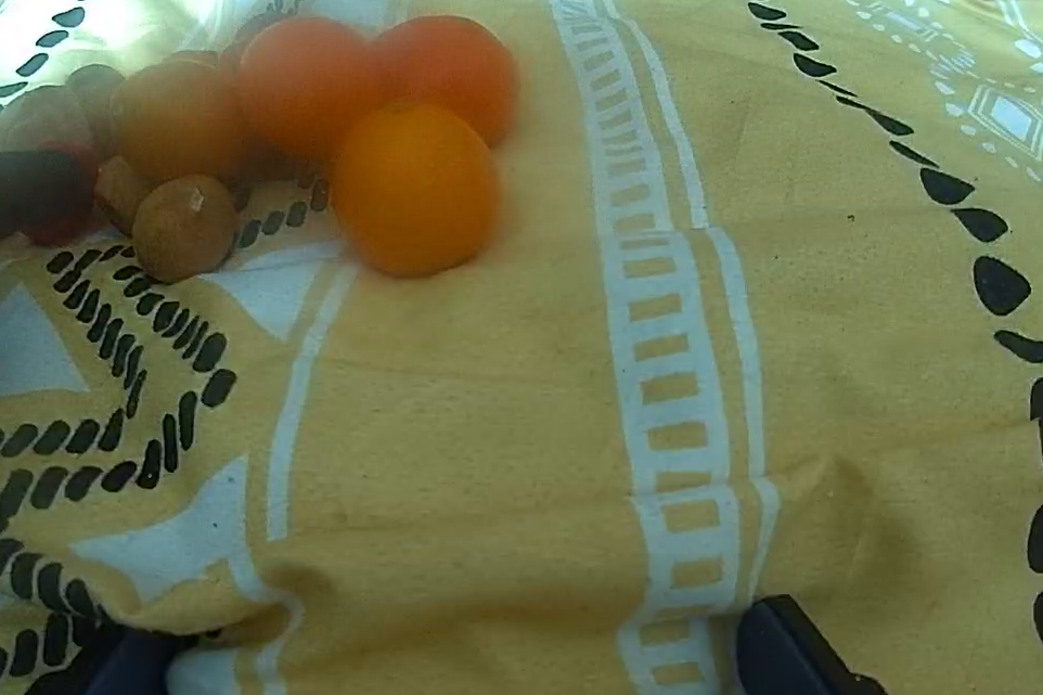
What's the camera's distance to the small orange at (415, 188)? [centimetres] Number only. 12.7
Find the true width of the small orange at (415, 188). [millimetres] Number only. 34
